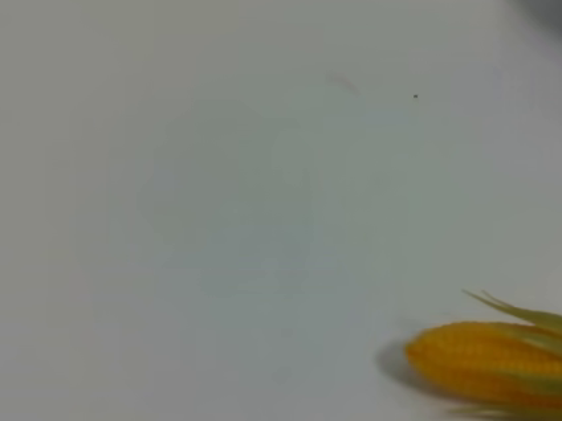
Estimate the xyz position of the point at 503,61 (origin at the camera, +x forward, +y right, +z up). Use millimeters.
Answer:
(593, 165, 111)

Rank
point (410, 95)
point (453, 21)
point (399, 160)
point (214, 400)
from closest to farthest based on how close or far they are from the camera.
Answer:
point (214, 400) < point (399, 160) < point (410, 95) < point (453, 21)

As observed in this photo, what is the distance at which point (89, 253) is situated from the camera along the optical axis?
48.6 centimetres

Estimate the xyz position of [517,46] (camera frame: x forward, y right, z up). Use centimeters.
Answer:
(60.5, 17.9, 12.4)

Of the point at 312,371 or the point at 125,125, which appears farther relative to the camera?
the point at 125,125

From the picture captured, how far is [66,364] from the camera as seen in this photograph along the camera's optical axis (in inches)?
17.21

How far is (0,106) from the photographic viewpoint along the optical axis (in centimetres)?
57.2

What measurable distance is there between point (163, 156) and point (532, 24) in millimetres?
306

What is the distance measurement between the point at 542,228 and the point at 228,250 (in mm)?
193

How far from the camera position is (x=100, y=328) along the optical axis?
451 millimetres

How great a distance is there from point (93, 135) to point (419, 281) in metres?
0.24

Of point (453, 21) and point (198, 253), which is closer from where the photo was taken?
point (198, 253)

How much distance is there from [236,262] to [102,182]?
110 mm

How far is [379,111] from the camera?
0.56 metres

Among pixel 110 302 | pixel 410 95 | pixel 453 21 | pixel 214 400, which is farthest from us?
pixel 453 21

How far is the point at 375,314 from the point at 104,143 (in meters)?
0.22

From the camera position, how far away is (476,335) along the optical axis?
40.0 centimetres

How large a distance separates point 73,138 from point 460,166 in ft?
0.85

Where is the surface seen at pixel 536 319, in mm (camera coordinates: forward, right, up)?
(413, 133, -57)

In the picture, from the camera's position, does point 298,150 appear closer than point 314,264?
No

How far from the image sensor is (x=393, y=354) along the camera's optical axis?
0.43 m

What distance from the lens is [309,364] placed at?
431mm

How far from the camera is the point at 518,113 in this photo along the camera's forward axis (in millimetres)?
556
